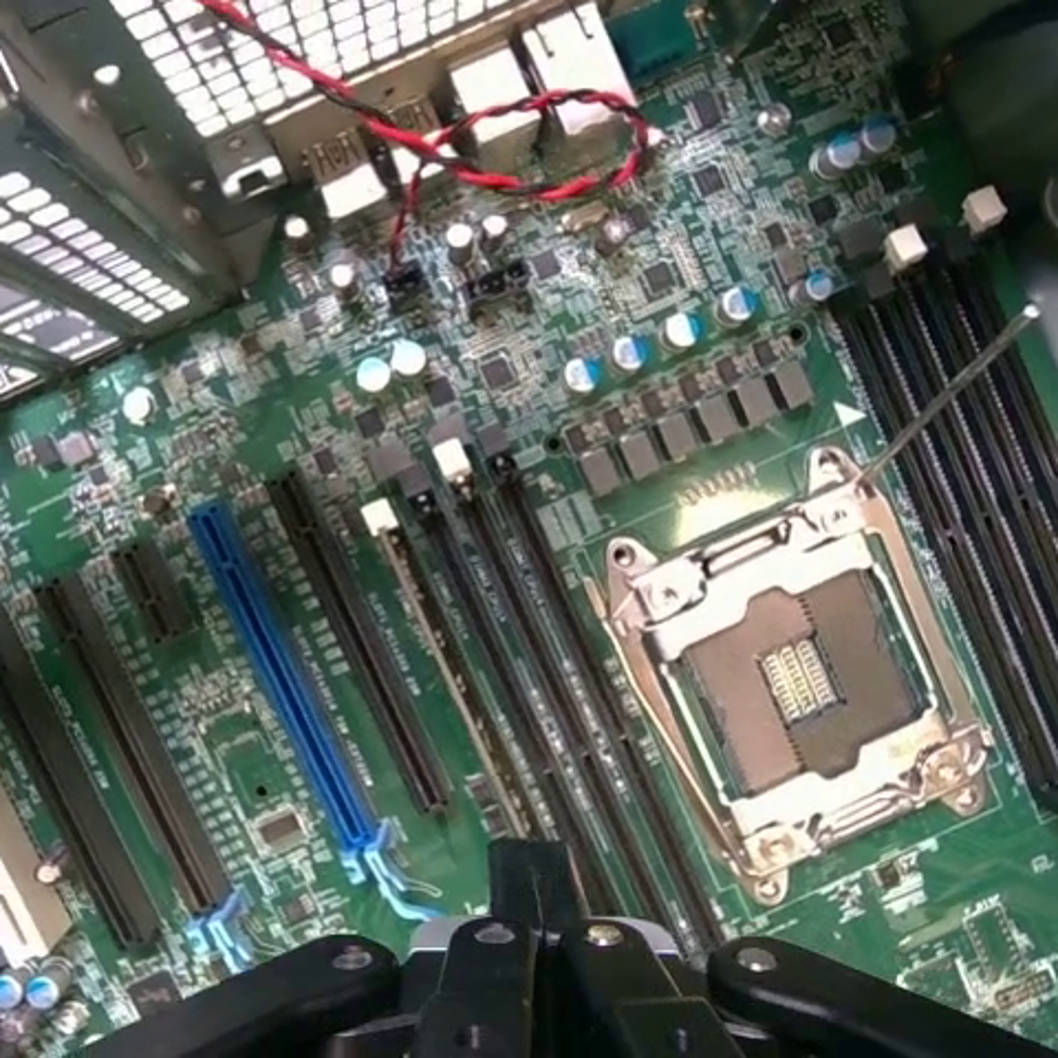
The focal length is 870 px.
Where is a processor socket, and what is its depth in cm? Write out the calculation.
Location: (787, 655)
Edge pixels: (736, 534), (865, 831)
Size in the image = √((865 − 736)² + (831 − 534)²) = 324 px
Physical size ≈ 8.3 cm
Depth = focal length × physical size / size in the image = 870 × 8.3 / 324 = 22.3 cm
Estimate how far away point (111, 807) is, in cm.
21.7
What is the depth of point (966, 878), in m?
0.223
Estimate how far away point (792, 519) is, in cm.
21.6
